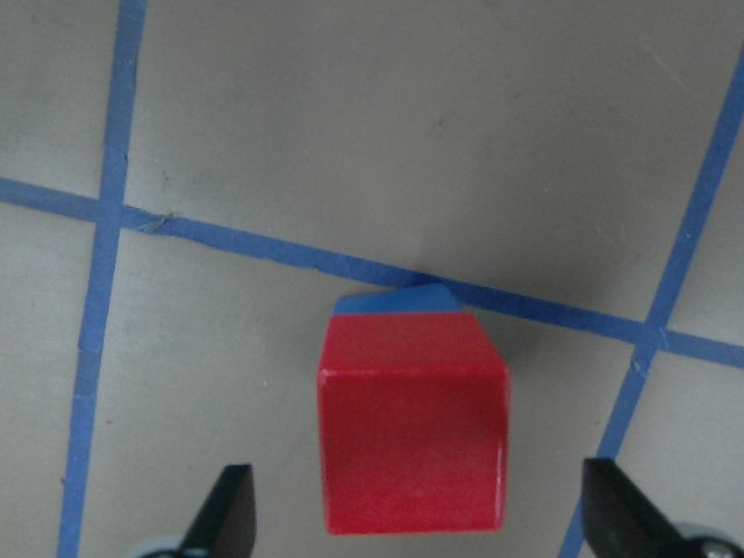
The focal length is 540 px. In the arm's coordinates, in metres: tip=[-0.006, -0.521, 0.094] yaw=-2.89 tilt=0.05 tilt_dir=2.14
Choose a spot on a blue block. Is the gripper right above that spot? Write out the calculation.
Blue block: pixel (435, 297)
Where the gripper would land: (414, 473)
Offset right in the image ~ 0.015 m
Offset up in the image ~ 0.042 m
Image right, in the arm's axes = (cos(yaw), sin(yaw)) = (cos(-2.89), sin(-2.89)) = (-0.969, -0.249)
Image up, in the arm's axes = (-sin(yaw), cos(yaw)) = (0.249, -0.969)
Move = offset right * image right + offset up * image up = 0.015 * (-0.969, -0.249) + 0.042 * (0.249, -0.969) = (-0.004, -0.044) m
New position = tip + move = (-0.006, -0.521) + (-0.004, -0.044) = (-0.010, -0.565) m
Length of the move = sqrt((-0.004)**2 + (-0.044)**2) = 0.044 m
Lined up (within 0.02 m)? 0.044 >= 0.02, so no
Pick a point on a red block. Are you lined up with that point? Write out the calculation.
Red block: pixel (414, 384)
Where the gripper would land: (414, 473)
Offset right in the image ~ -0.001 m
Offset up in the image ~ 0.034 m
Image right, in the arm's axes = (cos(yaw), sin(yaw)) = (cos(-2.89), sin(-2.89)) = (-0.969, -0.249)
Image up, in the arm's axes = (-sin(yaw), cos(yaw)) = (0.249, -0.969)
Move = offset right * image right + offset up * image up = -0.001 * (-0.969, -0.249) + 0.034 * (0.249, -0.969) = (0.009, -0.033) m
New position = tip + move = (-0.006, -0.521) + (0.009, -0.033) = (0.003, -0.554) m
Length of the move = sqrt(0.009**2 + (-0.033)**2) = 0.034 m
Lined up (within 0.02 m)? 0.034 >= 0.02, so no
